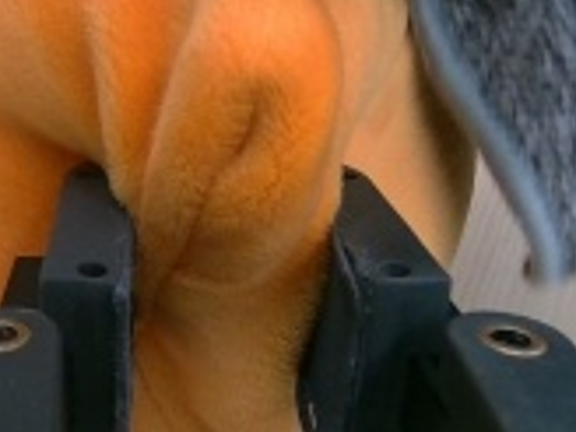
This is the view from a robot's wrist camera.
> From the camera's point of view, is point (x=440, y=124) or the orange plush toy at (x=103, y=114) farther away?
The farther one is point (x=440, y=124).
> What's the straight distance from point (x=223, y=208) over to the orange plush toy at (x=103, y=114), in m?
I get 0.017 meters.
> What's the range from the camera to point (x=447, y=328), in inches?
Roughly 3.0 inches.
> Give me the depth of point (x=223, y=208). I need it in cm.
I'd say 8.1 centimeters.
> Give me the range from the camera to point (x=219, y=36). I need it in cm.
Close to 7.4 centimeters.
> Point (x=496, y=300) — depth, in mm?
I'd estimate 235 millimeters.
